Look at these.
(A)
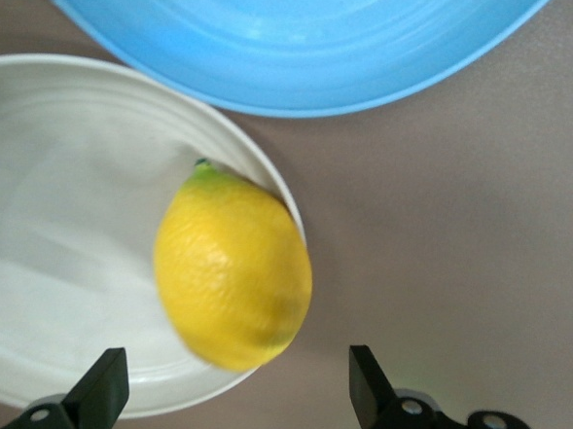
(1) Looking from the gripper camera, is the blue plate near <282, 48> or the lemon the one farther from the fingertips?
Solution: The blue plate
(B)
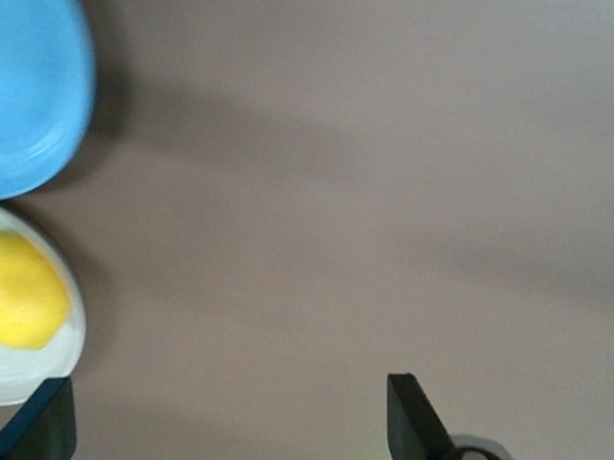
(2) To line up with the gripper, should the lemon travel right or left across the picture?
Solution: Right
